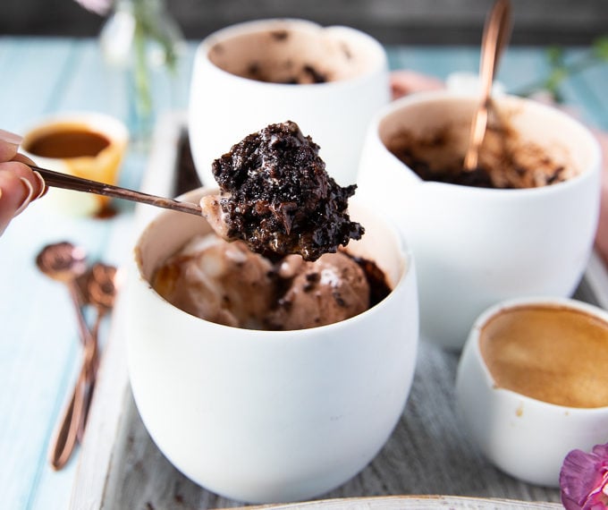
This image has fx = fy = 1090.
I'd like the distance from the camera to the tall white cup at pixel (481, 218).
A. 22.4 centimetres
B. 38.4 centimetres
B
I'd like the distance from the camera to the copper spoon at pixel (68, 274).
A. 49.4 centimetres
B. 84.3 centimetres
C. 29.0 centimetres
A
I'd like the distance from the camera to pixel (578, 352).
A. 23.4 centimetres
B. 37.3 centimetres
B
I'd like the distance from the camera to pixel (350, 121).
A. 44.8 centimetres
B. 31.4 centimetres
A
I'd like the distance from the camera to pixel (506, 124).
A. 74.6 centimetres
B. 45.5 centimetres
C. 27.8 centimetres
B
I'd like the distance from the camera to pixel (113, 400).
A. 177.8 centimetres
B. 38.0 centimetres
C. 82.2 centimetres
B
